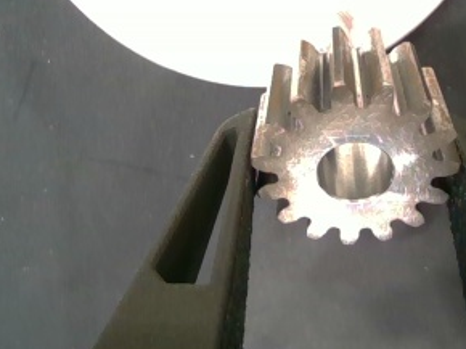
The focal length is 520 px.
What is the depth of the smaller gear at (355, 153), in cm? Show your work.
True span ≈ 4.6 cm
Endpoints: (314, 48), (388, 237)
Apparent span = √((388 - 314)² + (237 - 48)²) = 203 px
Distance = focal length × true span / apparent span = 520 × 4.6 / 203 = 11.8 cm
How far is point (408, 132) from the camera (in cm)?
10.0
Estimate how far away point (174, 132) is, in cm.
19.1
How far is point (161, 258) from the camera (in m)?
0.08
